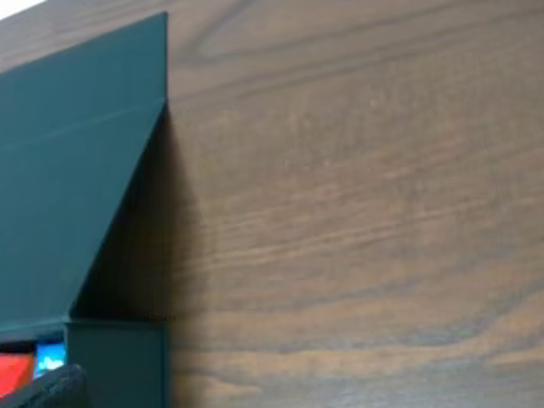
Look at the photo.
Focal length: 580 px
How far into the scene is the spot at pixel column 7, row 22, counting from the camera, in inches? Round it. 22 inches
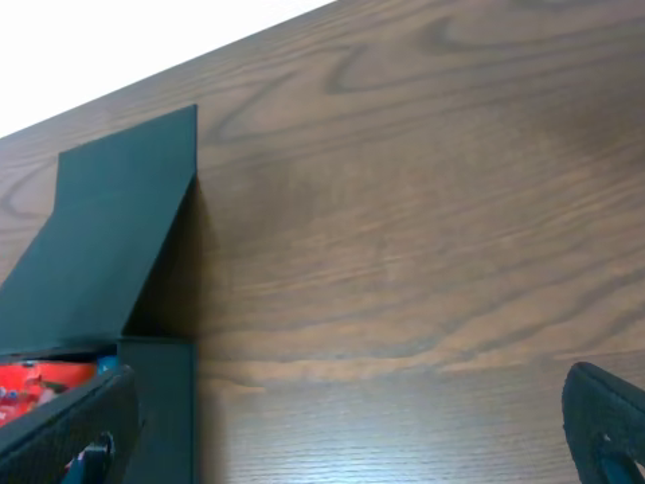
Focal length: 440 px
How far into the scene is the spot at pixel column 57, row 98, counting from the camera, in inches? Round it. 22 inches
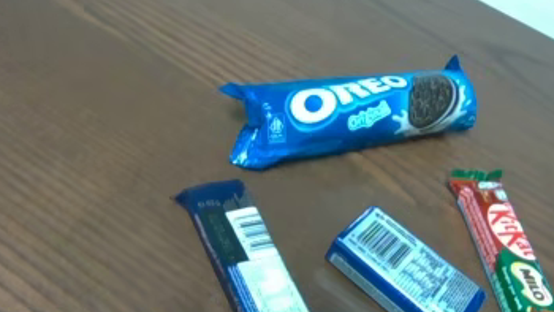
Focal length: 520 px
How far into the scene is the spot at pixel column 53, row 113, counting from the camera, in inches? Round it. 12 inches
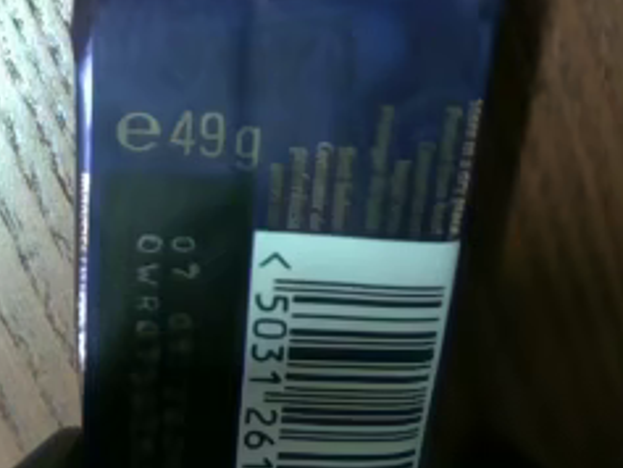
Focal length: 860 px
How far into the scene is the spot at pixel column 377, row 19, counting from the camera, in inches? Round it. 3 inches
